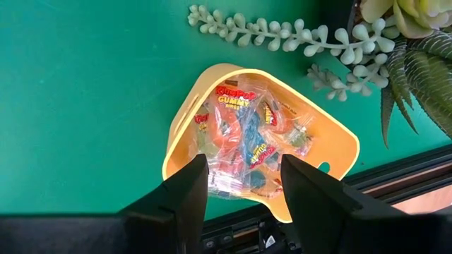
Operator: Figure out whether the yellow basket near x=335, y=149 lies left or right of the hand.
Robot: Right, judging by the image.
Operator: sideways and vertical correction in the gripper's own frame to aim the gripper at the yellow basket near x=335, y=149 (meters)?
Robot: Move the gripper 0.089 meters right and 0.036 meters down.
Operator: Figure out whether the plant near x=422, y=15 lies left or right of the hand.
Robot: Right, judging by the image.
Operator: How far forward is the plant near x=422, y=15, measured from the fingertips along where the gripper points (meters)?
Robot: It's 0.044 meters.
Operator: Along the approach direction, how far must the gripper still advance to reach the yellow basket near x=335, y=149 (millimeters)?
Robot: Still 91 millimeters.
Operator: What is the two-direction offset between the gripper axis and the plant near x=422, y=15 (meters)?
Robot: Aligning the claw with the plant near x=422, y=15 in gripper coordinates takes 0.099 meters right and 0.069 meters up.
